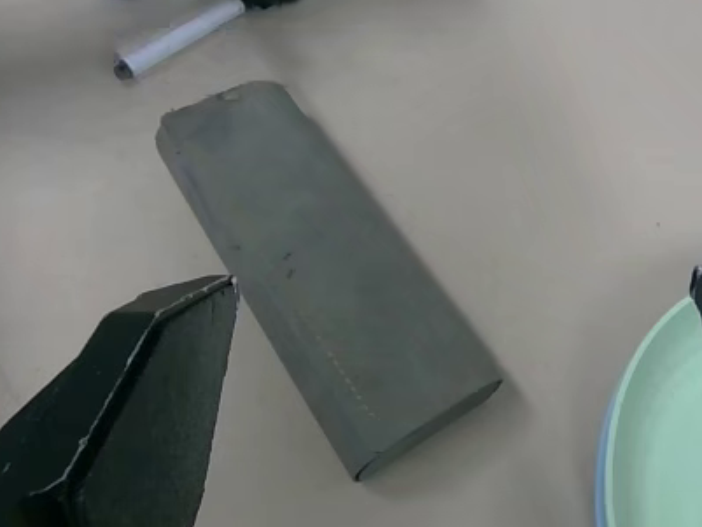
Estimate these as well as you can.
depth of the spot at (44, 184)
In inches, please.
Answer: 11.3
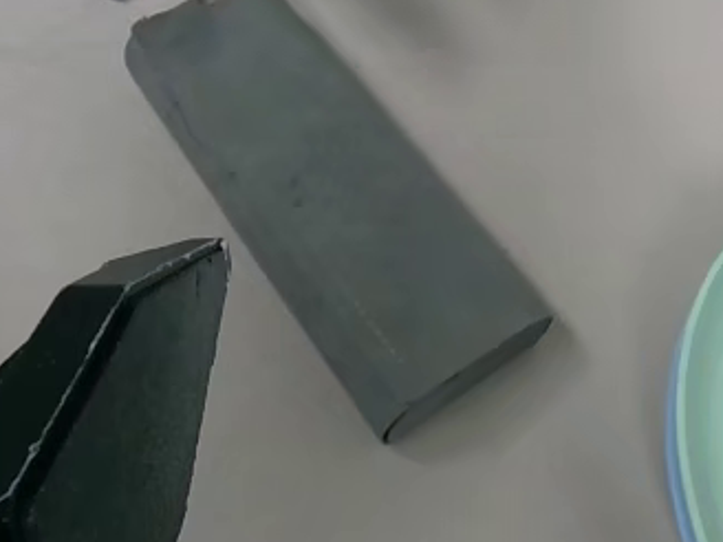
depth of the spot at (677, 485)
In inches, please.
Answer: 8.6
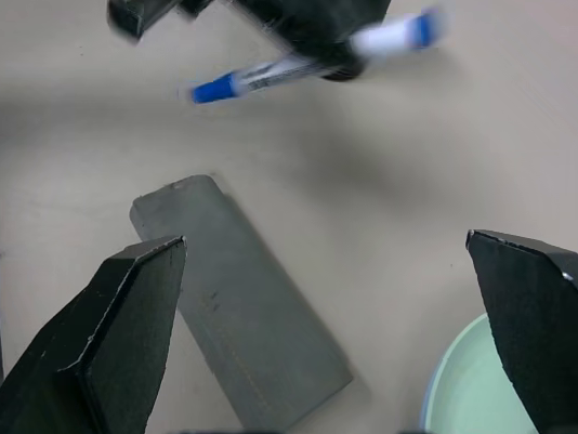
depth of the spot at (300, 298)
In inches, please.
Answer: 9.4
